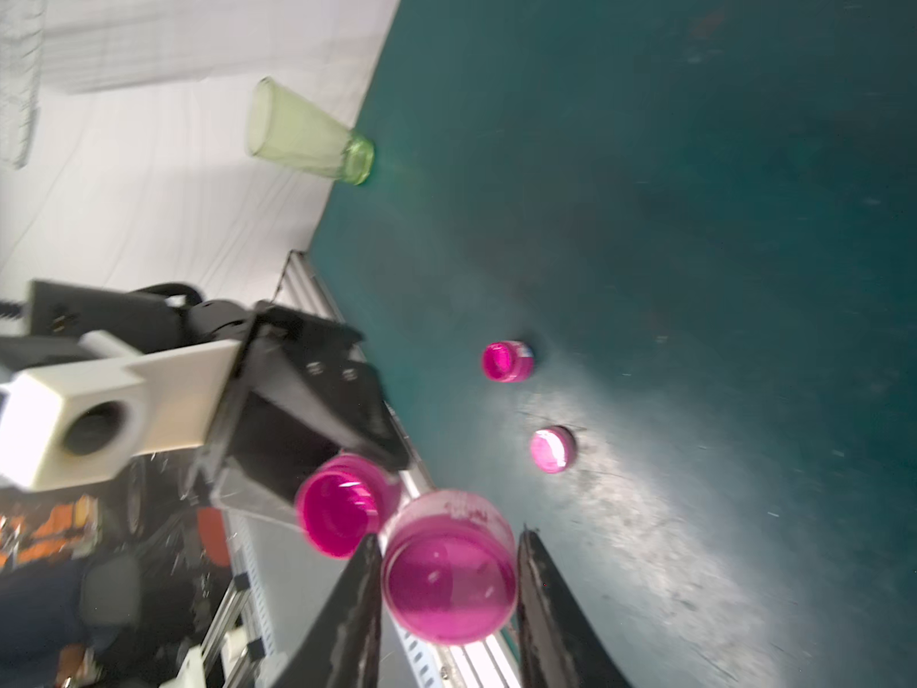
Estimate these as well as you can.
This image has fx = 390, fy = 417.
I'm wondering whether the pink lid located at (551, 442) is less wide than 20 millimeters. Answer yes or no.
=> no
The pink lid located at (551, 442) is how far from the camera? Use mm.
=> 305
